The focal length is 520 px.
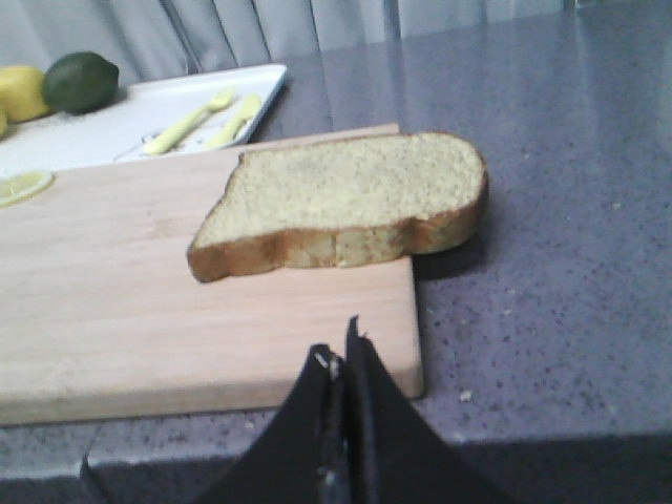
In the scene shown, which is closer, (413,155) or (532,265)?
(532,265)

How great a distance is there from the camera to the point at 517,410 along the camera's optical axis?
0.18 meters

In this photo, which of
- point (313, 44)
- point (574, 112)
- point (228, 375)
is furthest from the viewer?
point (313, 44)

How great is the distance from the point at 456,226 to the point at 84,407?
0.558 ft

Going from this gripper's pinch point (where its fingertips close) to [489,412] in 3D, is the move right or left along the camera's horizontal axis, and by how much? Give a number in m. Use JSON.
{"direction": "right", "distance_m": 0.051}

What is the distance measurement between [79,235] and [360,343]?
25.8cm

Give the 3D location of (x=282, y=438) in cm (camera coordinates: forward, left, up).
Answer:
(7.7, 0.7, -2.9)

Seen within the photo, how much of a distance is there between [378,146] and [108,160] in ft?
0.92

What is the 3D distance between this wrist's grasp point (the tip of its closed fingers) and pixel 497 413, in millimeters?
85

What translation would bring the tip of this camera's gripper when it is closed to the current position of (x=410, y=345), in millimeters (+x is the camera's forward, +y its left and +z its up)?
(72, -25, -7)

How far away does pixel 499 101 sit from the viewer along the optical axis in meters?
0.44

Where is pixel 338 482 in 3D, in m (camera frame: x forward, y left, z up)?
(0.090, -0.001, -0.042)

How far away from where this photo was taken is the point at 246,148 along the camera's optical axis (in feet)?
1.30

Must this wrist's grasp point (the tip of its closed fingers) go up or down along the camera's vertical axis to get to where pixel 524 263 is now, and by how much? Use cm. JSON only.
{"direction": "up", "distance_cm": 2.1}

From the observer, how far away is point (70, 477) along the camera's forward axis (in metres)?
0.19

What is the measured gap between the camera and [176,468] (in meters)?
0.19

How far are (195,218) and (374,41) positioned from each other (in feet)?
1.65

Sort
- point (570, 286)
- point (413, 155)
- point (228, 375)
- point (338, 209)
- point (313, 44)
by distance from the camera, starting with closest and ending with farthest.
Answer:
point (228, 375) < point (570, 286) < point (338, 209) < point (413, 155) < point (313, 44)

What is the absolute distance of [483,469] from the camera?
0.17 m

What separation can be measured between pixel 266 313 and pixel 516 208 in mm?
155

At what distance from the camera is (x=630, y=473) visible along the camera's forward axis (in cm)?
17.0

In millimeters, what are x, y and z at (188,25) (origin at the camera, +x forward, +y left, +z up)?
(710, 197, 292)

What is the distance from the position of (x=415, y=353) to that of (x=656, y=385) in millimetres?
81

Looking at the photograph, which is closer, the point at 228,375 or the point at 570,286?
the point at 228,375

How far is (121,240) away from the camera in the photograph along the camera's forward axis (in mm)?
300

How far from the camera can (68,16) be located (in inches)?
28.36

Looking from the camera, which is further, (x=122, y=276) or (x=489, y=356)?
(x=122, y=276)
